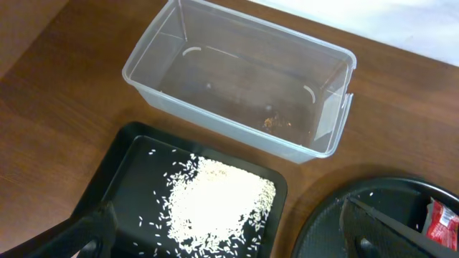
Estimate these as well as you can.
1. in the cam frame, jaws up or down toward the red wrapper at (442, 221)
down
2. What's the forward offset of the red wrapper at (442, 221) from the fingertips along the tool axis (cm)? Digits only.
18.3
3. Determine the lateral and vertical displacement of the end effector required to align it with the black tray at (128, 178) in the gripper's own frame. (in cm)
left by 16.4, then down by 16.1
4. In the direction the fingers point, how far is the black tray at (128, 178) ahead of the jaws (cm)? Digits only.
22.8
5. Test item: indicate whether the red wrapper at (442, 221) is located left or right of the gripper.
right
